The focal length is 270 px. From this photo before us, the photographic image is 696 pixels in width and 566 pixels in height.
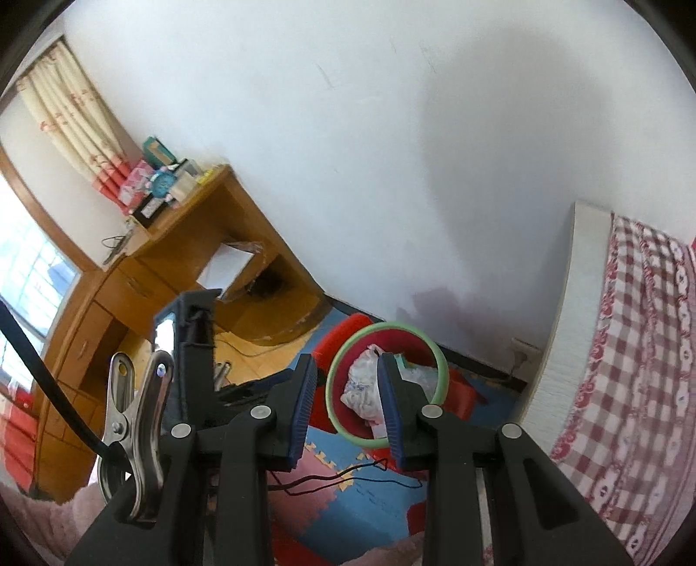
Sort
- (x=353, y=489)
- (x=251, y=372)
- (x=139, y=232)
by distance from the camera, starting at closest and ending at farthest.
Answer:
(x=353, y=489)
(x=139, y=232)
(x=251, y=372)

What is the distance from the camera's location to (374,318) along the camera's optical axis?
1.04m

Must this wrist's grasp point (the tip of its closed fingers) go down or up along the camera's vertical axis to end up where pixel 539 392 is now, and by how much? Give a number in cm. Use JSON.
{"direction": "down", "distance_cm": 3.3}

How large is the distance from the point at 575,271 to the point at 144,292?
1.56 m

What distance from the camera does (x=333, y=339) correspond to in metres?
0.59

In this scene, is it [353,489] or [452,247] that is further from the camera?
[353,489]

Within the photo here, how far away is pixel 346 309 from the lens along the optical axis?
1170mm

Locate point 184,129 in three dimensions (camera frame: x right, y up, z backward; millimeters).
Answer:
(-535, 527, -633)

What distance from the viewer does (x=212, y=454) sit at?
0.06 meters

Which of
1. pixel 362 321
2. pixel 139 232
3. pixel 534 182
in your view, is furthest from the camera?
pixel 139 232

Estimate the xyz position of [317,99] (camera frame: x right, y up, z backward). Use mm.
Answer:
(-47, 287, -324)

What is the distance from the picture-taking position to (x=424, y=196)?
0.38 m

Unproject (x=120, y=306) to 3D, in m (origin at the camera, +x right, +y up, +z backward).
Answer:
(-1.232, -0.076, -1.060)

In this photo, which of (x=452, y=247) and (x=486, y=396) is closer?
(x=452, y=247)

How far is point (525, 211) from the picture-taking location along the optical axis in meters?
0.28

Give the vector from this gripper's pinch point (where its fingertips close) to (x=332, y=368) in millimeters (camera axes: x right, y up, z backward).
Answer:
(-37, -126, -426)

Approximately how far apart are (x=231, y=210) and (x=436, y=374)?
0.85 meters

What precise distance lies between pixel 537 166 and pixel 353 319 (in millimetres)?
477

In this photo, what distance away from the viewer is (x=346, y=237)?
2.137 ft

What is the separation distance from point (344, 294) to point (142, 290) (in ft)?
3.41

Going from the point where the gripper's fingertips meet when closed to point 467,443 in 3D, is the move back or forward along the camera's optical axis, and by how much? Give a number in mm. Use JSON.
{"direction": "back", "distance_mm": 67}

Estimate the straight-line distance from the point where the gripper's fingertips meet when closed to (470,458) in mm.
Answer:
80

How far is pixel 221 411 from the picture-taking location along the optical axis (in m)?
0.14

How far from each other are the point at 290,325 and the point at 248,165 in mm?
752

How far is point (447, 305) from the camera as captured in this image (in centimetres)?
61.9

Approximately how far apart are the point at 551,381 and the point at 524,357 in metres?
0.50

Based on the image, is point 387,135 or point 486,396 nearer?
point 387,135
